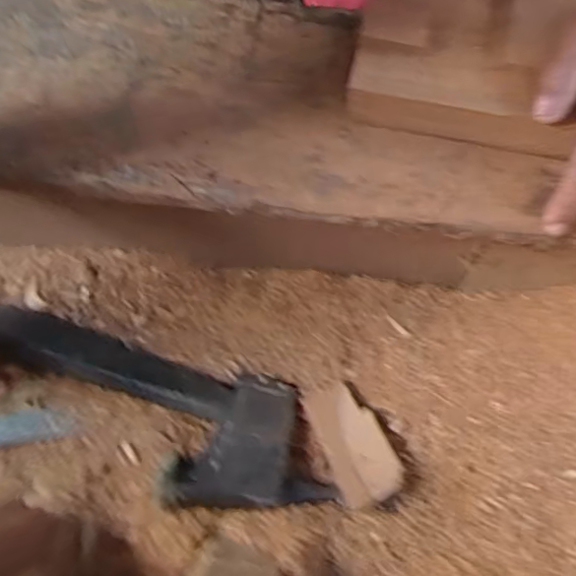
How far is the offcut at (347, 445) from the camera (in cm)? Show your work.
Endpoints: (329, 385), (380, 504)
Physical size: about 11.6 cm
Size in pixels = sqrt((380 - 329)^2 + (504 - 385)^2) = 129 px
Focal length: about 570 px
Distance from the camera = focal length * physical size / size in pixels = 570 * 11.6 / 129 = 51.3 cm
